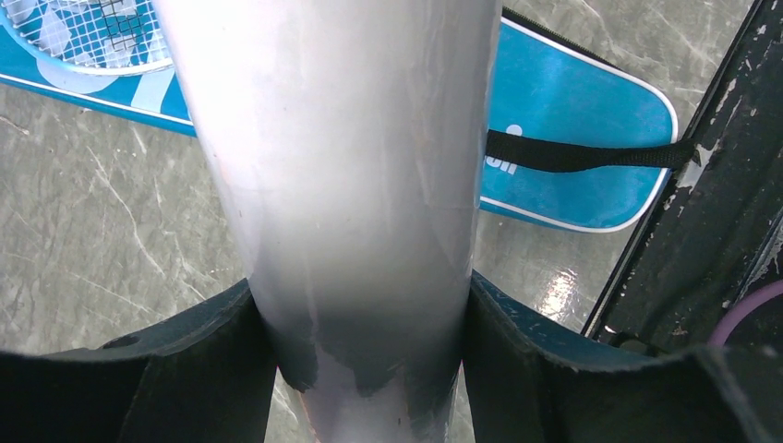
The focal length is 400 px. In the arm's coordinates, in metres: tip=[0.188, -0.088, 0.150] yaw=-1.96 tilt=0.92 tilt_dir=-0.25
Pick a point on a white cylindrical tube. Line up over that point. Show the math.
White cylindrical tube: at (335, 87)
Where the gripper would land: (374, 270)
Gap right in the image ≈ 0.015 m (measured parallel to the ground, though from here the point appears left of the landing spot)
Gap up in the image ≈ 0.035 m
Image right, in the arm's axes = (cos(yaw), sin(yaw)) = (cos(-1.96), sin(-1.96)) = (-0.379, -0.925)
Image up, in the arm's axes = (-sin(yaw), cos(yaw)) = (0.925, -0.379)
Move = gap right · image right + gap up · image up = 0.015 · (-0.379, -0.925) + 0.035 · (0.925, -0.379) = (0.027, -0.027) m
Target = tip + move = (0.188, -0.088) + (0.027, -0.027) = (0.215, -0.115) m
Distance to move = √(0.027² + (-0.027)²) = 0.038 m
Lined up already (within 0.02 m)? 0.038 ≥ 0.02, so no
